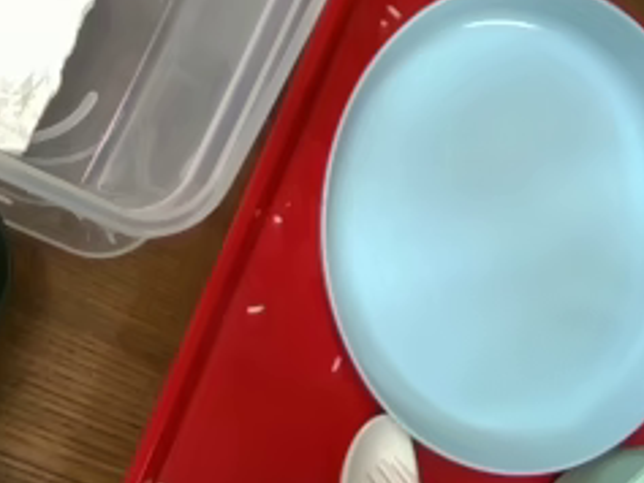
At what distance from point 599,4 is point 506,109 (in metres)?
0.054

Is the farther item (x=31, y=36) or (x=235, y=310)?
(x=235, y=310)

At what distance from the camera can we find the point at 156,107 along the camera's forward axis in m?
0.284

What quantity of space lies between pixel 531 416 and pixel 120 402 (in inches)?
6.43

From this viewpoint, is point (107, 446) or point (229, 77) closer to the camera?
point (229, 77)

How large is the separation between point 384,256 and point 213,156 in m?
0.142

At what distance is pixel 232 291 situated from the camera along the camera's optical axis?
30.0cm

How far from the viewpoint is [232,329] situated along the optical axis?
0.300m

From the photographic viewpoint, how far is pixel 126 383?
0.287 metres

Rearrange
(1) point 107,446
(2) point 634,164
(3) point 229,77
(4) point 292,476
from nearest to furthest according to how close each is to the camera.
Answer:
1. (3) point 229,77
2. (1) point 107,446
3. (4) point 292,476
4. (2) point 634,164

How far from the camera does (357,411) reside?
322mm

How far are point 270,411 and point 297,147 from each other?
93 mm

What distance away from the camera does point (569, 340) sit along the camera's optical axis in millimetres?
363

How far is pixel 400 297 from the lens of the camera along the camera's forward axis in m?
0.328

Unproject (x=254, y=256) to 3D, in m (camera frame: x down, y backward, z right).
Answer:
(0.005, -0.304, -0.024)

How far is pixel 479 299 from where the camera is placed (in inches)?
13.53

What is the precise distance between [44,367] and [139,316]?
3.5 cm

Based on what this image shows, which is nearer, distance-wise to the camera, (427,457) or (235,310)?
(235,310)

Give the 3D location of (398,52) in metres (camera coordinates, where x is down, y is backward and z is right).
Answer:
(-0.068, -0.324, 0.027)

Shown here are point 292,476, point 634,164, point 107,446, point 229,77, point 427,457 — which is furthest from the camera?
point 634,164

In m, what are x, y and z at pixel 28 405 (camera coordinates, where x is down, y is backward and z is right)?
(0.052, -0.273, -0.093)

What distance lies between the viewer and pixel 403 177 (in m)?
0.328

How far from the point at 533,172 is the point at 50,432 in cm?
20.8
